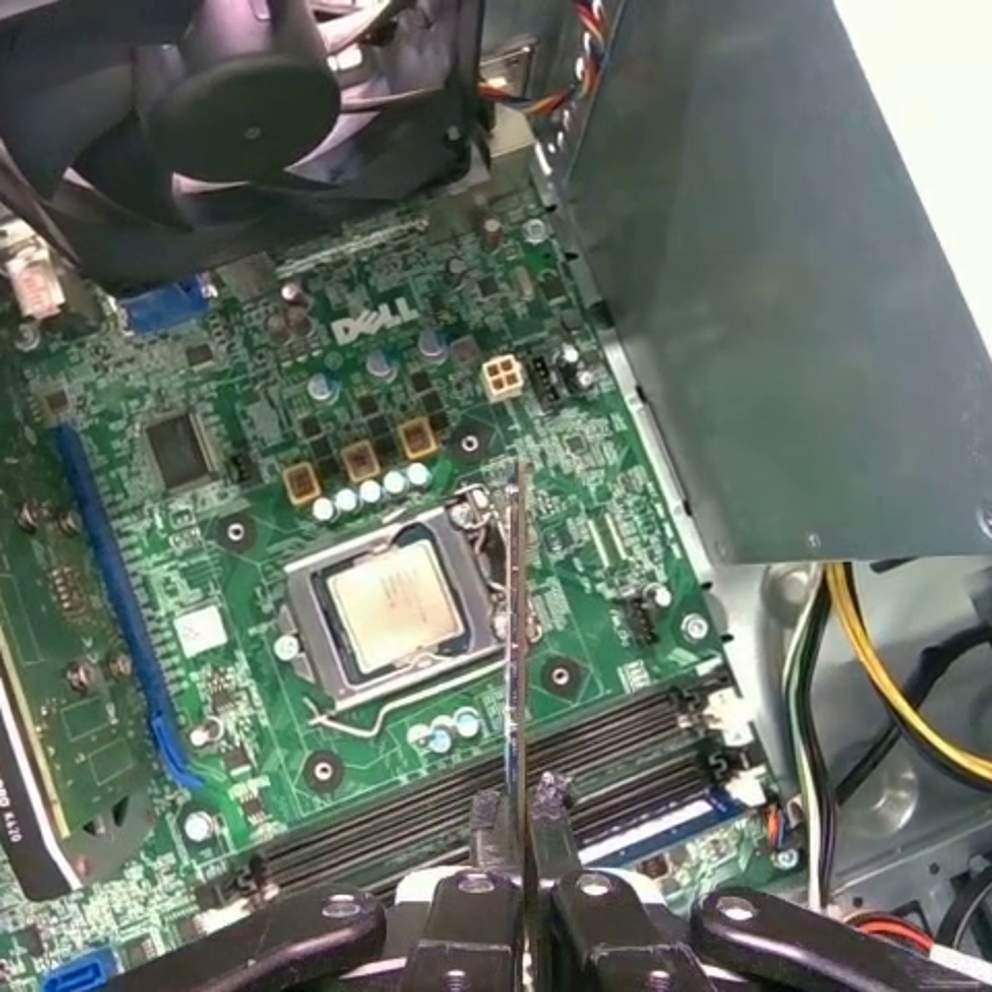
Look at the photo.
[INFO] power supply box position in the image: (844, 267)
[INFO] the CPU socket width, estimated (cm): 5.6
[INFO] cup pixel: Not visible
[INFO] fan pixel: (265, 102)
